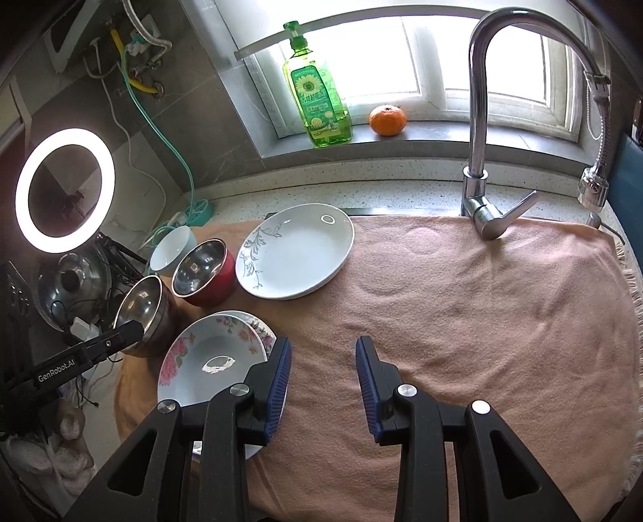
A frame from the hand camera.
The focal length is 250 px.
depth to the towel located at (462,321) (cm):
23.9
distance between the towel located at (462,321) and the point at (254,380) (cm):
23.6
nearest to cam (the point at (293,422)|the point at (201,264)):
point at (293,422)
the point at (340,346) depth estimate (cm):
26.5
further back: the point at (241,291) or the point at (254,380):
point at (241,291)
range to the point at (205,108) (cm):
42.2
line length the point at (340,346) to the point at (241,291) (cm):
17.5
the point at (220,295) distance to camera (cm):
33.8
